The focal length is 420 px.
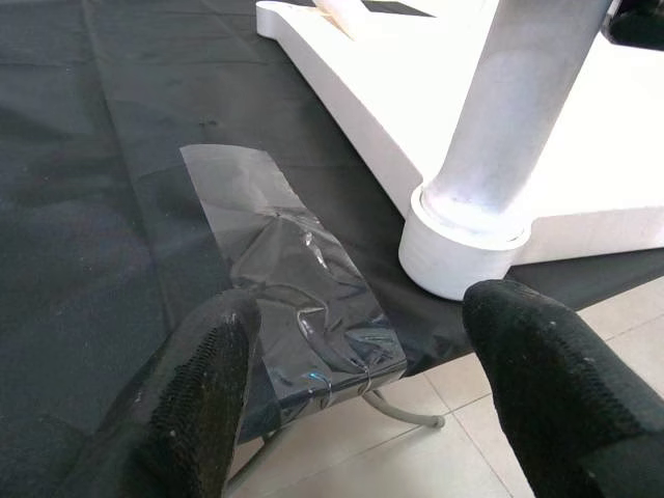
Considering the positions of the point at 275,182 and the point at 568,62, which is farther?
the point at 275,182

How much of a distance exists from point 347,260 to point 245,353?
10.9 centimetres

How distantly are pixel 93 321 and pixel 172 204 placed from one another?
7.2 centimetres

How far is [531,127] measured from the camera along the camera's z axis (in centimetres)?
14.6

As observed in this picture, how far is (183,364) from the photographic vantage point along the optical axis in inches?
2.72

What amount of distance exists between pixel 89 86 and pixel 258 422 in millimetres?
272

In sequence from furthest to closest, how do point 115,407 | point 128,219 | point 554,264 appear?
point 554,264 → point 128,219 → point 115,407

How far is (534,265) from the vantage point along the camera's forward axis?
0.23 m

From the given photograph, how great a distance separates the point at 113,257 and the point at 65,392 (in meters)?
0.06

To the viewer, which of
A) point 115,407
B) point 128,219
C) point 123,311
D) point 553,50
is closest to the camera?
point 115,407

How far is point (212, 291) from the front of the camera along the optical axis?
16.9cm

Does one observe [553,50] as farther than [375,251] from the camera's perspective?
No

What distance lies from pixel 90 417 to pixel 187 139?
0.17 metres

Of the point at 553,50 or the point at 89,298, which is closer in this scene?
the point at 553,50

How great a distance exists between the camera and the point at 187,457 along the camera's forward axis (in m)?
0.06

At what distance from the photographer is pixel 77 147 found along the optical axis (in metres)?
0.23

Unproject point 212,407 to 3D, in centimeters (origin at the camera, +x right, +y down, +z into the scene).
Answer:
(-2.0, 2.6, 7.1)

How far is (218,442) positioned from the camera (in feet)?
0.24

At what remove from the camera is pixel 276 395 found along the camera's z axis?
141mm

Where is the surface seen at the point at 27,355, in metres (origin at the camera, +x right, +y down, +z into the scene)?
(-0.101, 0.035, 0.139)

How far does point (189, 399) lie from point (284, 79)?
0.33 m

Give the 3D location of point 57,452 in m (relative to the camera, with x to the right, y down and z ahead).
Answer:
(-0.077, 0.057, 0.118)

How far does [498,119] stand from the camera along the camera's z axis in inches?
5.78
